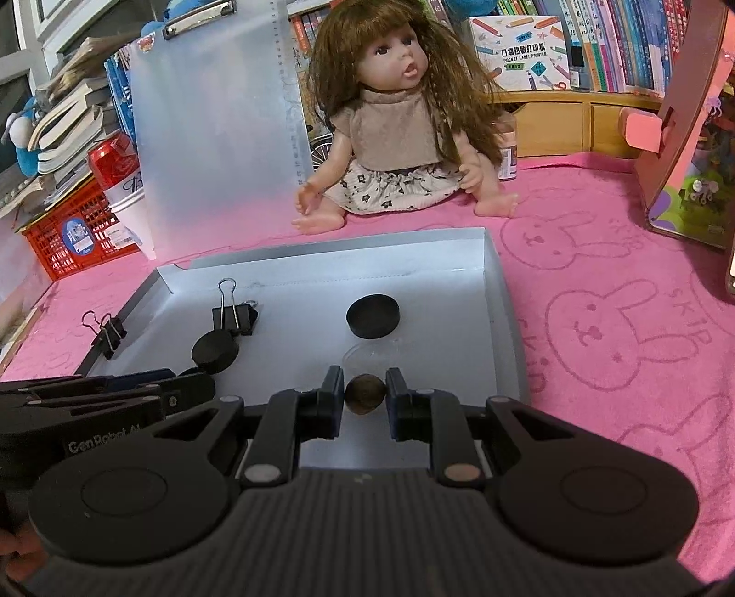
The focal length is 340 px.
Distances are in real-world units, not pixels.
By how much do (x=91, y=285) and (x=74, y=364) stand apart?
8.26 inches

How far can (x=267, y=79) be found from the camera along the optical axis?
31.8 cm

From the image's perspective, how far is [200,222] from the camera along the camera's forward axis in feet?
1.196

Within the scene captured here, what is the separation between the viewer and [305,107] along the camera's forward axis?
13.16 inches

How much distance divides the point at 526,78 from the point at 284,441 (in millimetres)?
422

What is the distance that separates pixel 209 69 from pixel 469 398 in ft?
1.397

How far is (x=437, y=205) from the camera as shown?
1.055 feet

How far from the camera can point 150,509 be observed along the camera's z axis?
0.040 meters

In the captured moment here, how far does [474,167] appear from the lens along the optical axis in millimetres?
275

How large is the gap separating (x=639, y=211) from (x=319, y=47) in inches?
13.32

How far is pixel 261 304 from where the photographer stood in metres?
0.254

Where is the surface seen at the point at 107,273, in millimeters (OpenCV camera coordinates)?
(-399, -30, 424)

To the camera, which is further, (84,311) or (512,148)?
(84,311)

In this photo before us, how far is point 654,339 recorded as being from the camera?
0.491 feet

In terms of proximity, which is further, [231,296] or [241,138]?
[241,138]

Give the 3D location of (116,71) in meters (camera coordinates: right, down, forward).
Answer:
(-0.334, -0.300, 0.296)

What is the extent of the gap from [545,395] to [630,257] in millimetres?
150

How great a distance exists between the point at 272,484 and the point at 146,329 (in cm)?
27.9

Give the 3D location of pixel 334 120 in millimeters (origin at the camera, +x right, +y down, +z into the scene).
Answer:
(-30, -174, 314)

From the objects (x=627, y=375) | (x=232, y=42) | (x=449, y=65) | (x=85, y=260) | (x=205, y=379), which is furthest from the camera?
(x=85, y=260)

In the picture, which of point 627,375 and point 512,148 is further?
point 512,148

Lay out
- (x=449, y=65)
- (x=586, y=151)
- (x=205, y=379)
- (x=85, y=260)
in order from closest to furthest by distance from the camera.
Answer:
(x=205, y=379), (x=449, y=65), (x=586, y=151), (x=85, y=260)

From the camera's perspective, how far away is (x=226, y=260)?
0.271m
